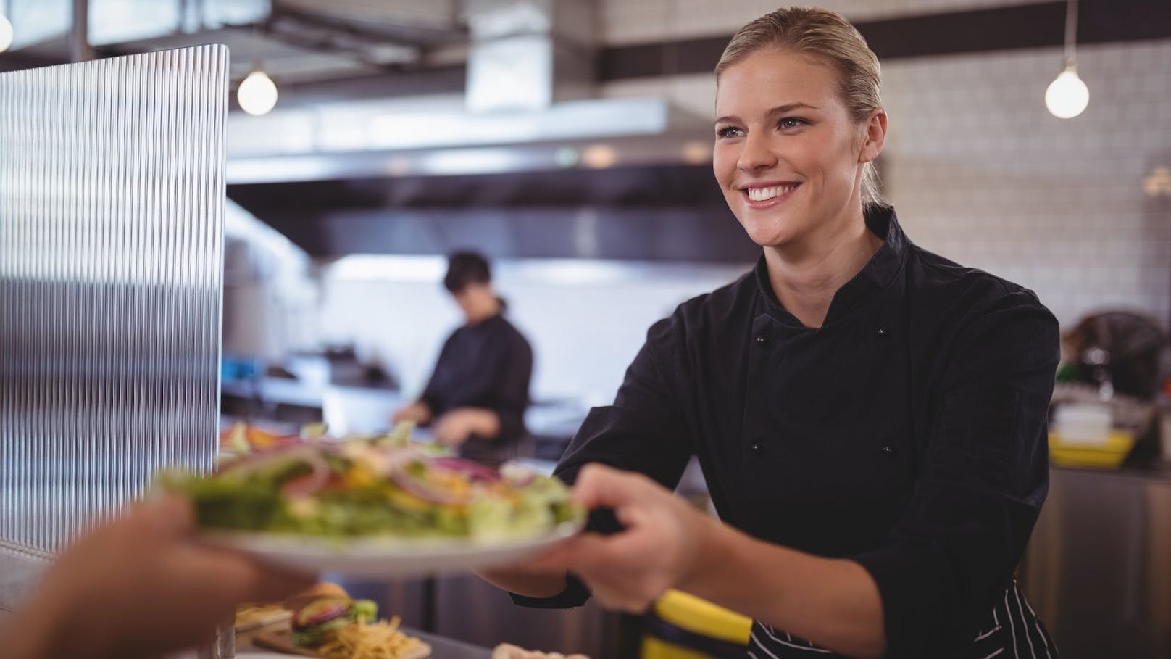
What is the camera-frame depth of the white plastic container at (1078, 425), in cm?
378.9
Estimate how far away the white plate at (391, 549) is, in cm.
83.4
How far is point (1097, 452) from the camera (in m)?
3.787
